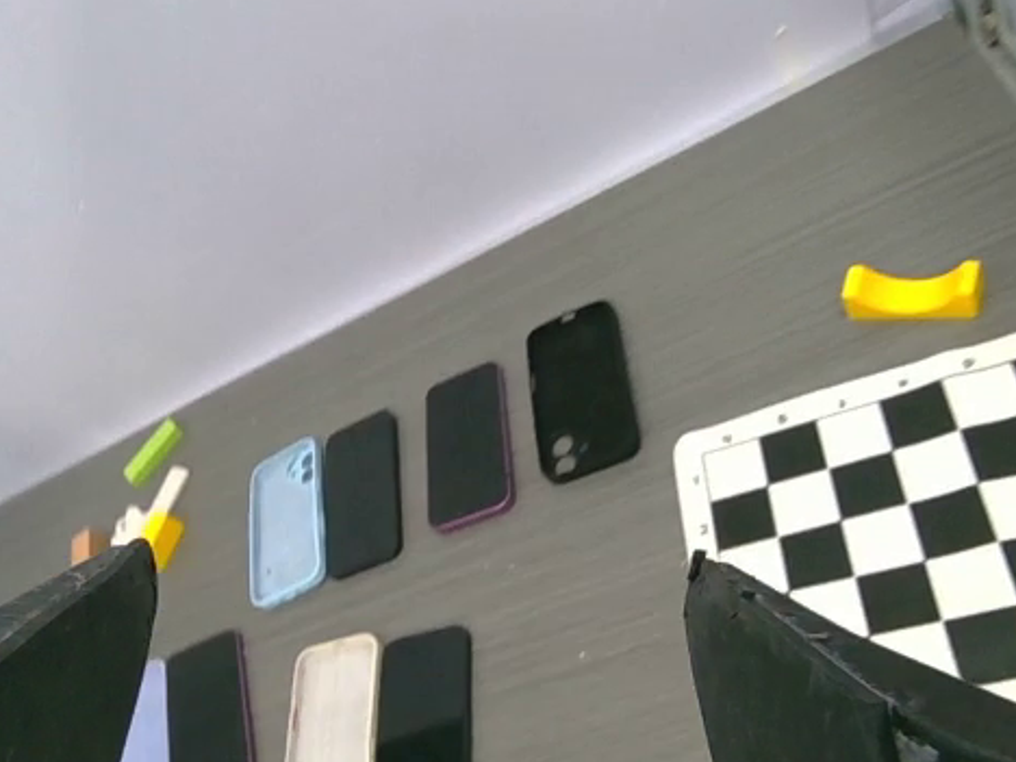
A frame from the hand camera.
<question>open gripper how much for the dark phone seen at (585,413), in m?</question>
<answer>0.076m.</answer>
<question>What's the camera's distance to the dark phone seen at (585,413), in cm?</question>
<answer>69.1cm.</answer>
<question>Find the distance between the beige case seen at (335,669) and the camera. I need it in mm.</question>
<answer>706mm.</answer>
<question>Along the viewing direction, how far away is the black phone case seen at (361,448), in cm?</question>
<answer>81.0cm.</answer>
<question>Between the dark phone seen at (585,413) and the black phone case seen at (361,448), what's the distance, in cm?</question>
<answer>21.1cm.</answer>
